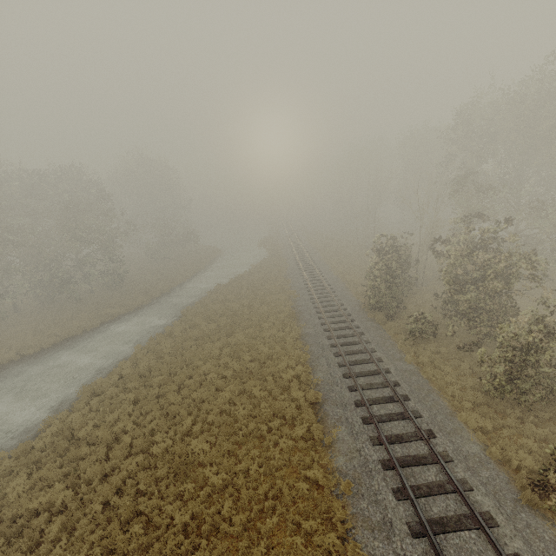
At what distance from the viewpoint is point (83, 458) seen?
12297 mm

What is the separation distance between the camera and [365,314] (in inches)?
843

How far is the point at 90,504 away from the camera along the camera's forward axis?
10359mm

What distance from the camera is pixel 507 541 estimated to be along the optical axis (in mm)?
7559

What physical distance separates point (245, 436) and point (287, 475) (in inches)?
104

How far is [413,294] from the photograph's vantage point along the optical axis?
22.6m

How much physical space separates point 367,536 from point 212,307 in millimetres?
21099

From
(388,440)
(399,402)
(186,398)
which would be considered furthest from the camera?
(186,398)

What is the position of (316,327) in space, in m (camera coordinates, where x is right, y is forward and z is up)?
(2.78, 19.97, -3.59)

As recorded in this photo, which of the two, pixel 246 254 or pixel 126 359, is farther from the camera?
pixel 246 254

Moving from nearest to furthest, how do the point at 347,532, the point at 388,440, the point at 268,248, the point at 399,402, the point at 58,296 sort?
the point at 347,532, the point at 388,440, the point at 399,402, the point at 58,296, the point at 268,248

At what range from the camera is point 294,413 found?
13.0 m

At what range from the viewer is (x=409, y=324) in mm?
17891

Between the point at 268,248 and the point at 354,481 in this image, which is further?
the point at 268,248

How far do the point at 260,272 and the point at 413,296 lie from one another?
18.4 m

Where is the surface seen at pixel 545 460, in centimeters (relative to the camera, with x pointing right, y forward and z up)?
(961, 1000, -655)

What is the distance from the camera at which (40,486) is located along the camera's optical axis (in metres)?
10.9

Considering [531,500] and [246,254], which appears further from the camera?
[246,254]

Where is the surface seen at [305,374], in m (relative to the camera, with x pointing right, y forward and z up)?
(1.50, 15.19, -5.29)

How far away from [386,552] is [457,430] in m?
5.56
